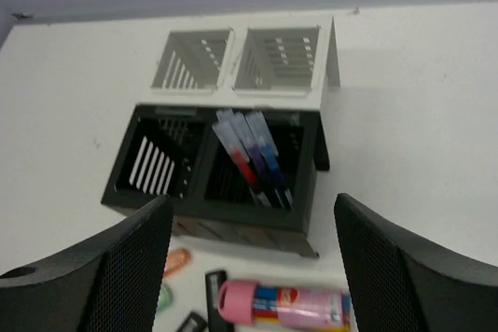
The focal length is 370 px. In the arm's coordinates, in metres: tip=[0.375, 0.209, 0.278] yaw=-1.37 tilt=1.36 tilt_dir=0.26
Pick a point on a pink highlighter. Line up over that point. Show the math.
Pink highlighter: at (246, 302)
Where the gripper would land: (324, 280)
Offset right in the picture ≈ -0.071 m
Offset up in the picture ≈ -0.022 m
Picture right, in the arm's axes = (cos(yaw), sin(yaw)) = (cos(-1.37), sin(-1.37)) = (0.199, -0.980)
Picture up, in the arm's axes = (-sin(yaw), cos(yaw)) = (0.980, 0.199)
Move = offset right · picture right + offset up · picture up = -0.071 · (0.199, -0.980) + (-0.022) · (0.980, 0.199) = (-0.036, 0.065) m
Goal = tip + move = (0.375, 0.209) + (-0.036, 0.065) = (0.339, 0.274) m
Length of the move = √((-0.036)² + 0.065²) = 0.074 m
Lined up before moving (within 0.02 m)? 0.074 ≥ 0.02, so no
